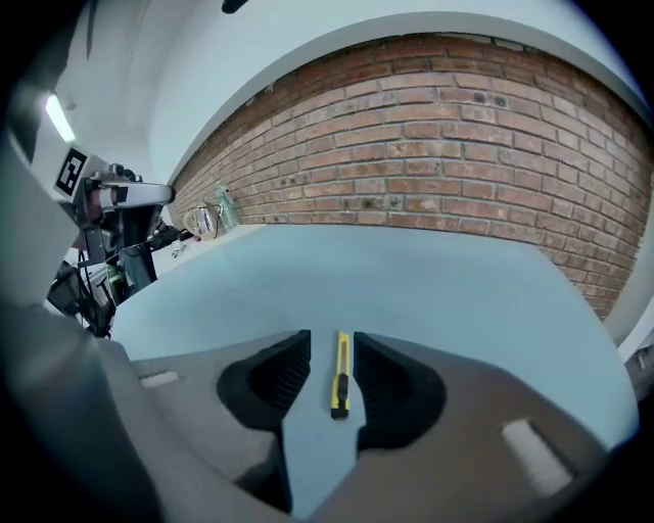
Depth-wise, the point at column 200, row 176 or the table @ column 429, row 276: which comes first?
the table @ column 429, row 276
Tell me the distance from the viewpoint to the point at column 448, row 162. In centimetres, please.
35cm
How far back from the lens is the point at column 406, row 253? In centimetres, please.
36cm
What is the depth separation between the point at column 281, row 258 and the point at column 280, row 233, the farther of the two? In centimetres, please.
21cm
between the point at column 275, row 310 and the point at column 237, row 193 which is further from camera
the point at column 237, row 193
